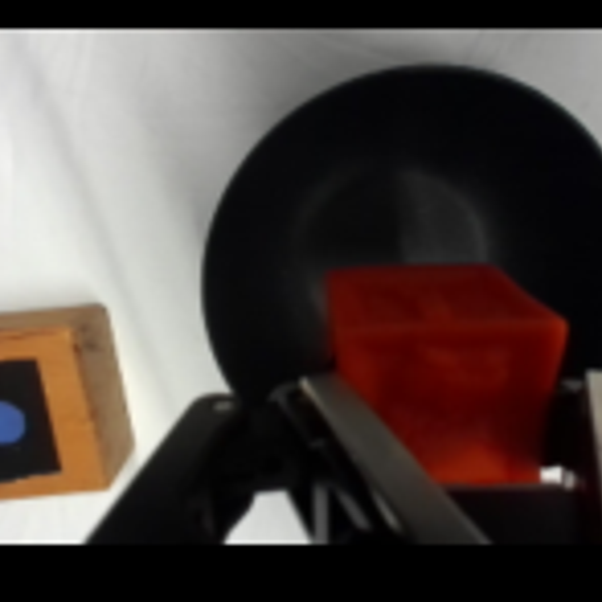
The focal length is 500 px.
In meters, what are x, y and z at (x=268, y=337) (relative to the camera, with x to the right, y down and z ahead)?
(-0.016, 0.018, 0.242)

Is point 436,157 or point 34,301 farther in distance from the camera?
point 34,301

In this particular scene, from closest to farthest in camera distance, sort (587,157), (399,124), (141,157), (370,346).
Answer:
(370,346) → (587,157) → (399,124) → (141,157)

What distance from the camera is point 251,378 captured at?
223 millimetres

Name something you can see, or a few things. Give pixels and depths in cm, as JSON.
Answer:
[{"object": "white table", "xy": [47, 157], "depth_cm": 25.1}, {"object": "red cube", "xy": [440, 366], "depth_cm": 12.1}, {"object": "black bowl", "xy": [272, 239], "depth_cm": 24.4}]

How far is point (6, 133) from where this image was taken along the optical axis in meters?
0.249

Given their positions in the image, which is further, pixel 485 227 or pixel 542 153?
pixel 485 227

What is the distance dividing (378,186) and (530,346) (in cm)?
14.9

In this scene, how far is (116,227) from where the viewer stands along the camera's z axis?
10.20 inches

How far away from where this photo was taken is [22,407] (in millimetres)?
245

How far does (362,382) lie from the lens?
0.404ft

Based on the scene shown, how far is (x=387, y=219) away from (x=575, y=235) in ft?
0.286

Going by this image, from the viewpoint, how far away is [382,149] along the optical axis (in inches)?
9.50

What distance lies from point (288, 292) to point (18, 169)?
14.8 centimetres

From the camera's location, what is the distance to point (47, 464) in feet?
0.827

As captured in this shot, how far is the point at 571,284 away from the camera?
219 millimetres

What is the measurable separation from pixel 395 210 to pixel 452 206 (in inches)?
1.16

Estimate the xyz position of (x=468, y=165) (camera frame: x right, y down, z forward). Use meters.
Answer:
(0.082, -0.066, 0.239)
